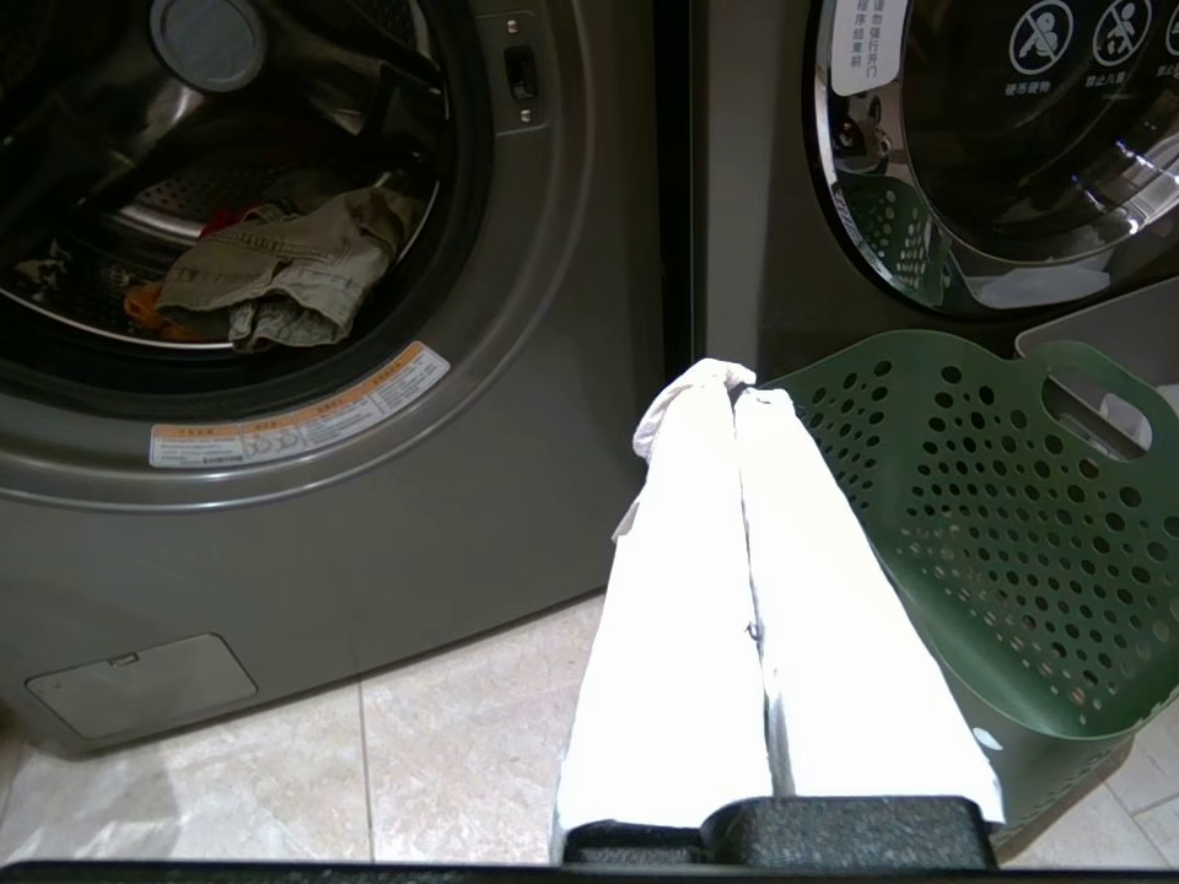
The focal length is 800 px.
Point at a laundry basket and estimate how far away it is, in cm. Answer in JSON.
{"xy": [1085, 581], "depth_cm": 68.5}
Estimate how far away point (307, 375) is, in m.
0.617
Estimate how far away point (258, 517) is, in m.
0.638
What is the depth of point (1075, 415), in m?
0.660
